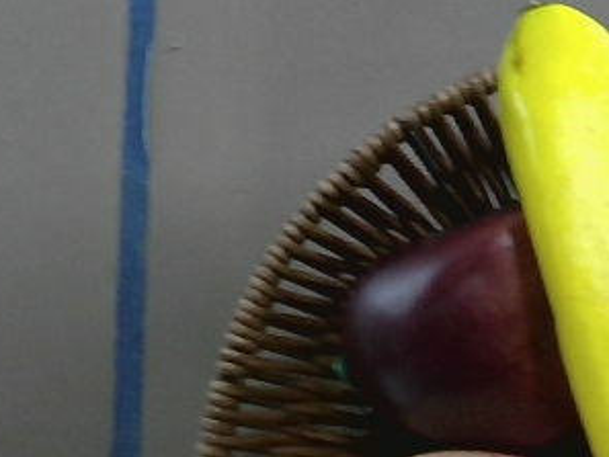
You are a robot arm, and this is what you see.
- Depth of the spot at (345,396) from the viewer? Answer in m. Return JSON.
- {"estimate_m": 0.273}
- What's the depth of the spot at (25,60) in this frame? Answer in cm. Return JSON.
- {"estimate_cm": 32.8}
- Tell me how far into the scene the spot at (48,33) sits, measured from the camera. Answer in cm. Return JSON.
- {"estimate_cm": 32.7}
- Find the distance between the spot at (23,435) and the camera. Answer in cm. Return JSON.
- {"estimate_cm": 31.3}
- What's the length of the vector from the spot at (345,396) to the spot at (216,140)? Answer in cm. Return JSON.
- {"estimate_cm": 9.4}
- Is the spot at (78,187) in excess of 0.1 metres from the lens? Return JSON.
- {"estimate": true}
